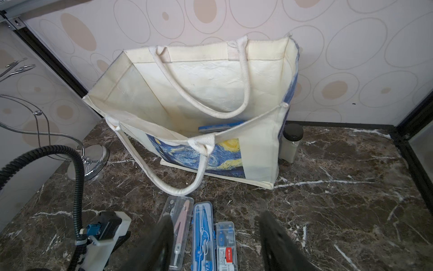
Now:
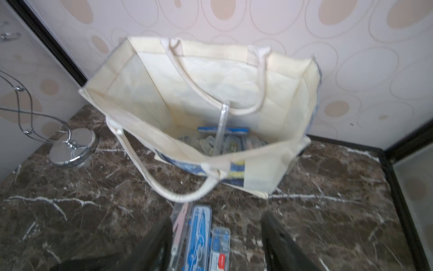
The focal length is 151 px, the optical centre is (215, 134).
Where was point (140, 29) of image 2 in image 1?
[137, 46]
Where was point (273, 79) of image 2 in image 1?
[257, 68]
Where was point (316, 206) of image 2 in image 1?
[326, 191]
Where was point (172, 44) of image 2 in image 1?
[159, 51]
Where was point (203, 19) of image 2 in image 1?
[190, 26]
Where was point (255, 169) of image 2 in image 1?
[250, 152]
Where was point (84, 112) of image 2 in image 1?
[96, 131]
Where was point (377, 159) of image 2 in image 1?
[388, 136]
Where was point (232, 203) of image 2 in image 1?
[238, 197]
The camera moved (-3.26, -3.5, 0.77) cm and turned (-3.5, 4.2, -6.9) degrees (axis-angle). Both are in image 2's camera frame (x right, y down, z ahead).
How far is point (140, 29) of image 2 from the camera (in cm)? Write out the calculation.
Match in image 1: (137, 46)
Lens distortion: small, but non-square pixels can throw off triangulation
Depth by eye ≈ 43.9 cm
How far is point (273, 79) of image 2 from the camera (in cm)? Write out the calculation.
Match in image 1: (257, 68)
Lens distortion: small, but non-square pixels can throw off triangulation
Depth by eye ≈ 27.0 cm
